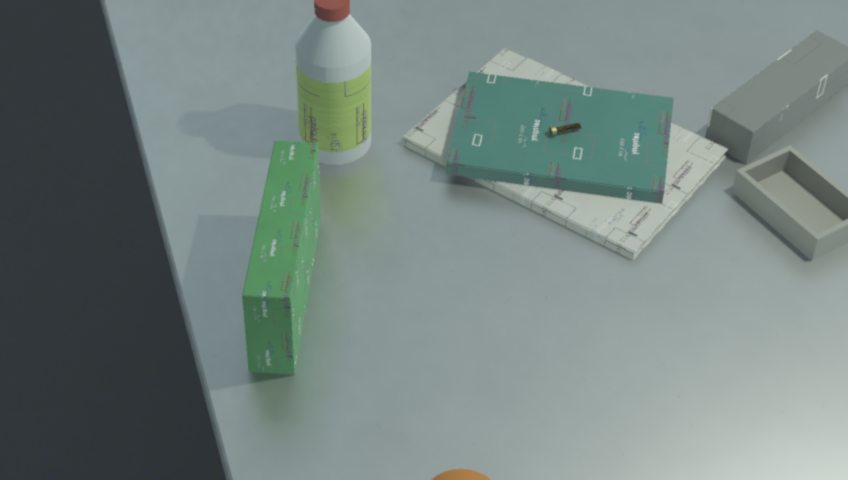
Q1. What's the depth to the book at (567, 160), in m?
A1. Looks like 1.4 meters.

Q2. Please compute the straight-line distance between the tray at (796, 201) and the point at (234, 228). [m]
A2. Just about 0.5 meters.

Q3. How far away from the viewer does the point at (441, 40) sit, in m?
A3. Close to 1.5 meters.

